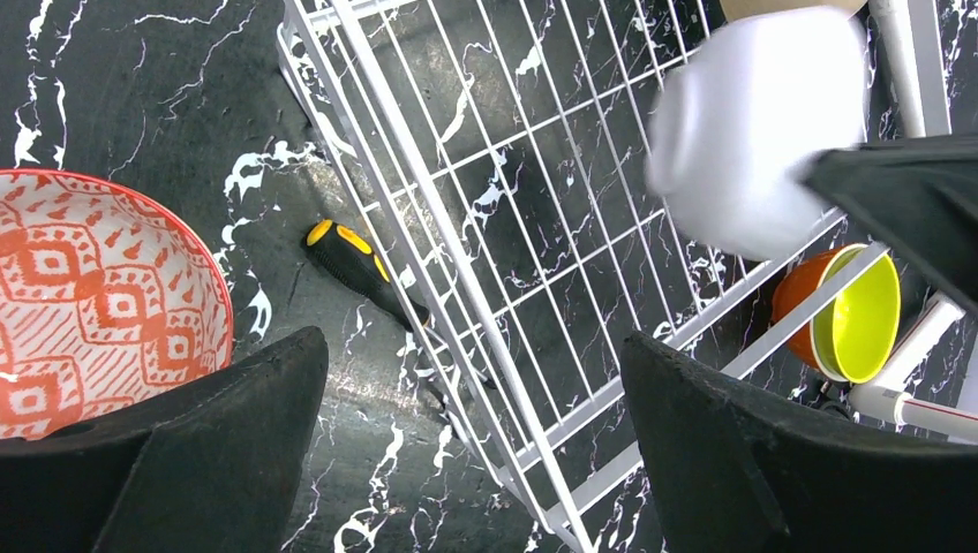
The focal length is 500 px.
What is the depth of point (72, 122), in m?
0.230
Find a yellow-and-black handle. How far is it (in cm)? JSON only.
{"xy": [340, 250], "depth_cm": 26.4}
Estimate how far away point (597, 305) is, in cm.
37.2
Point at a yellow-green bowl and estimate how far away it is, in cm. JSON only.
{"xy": [854, 327], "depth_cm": 44.7}
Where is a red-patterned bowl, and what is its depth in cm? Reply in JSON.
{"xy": [117, 325], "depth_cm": 21.7}
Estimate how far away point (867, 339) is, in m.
0.440
